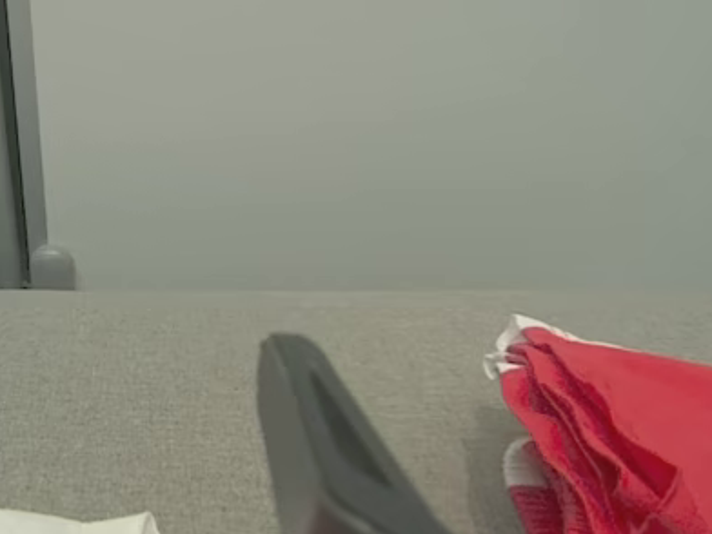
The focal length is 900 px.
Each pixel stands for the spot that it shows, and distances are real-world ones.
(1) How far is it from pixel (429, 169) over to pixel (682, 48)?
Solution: around 19.3 centimetres
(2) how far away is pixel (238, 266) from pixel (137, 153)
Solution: around 13.5 centimetres
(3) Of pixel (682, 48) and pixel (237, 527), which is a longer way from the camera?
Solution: pixel (682, 48)
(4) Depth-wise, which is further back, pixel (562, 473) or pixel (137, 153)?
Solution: pixel (137, 153)
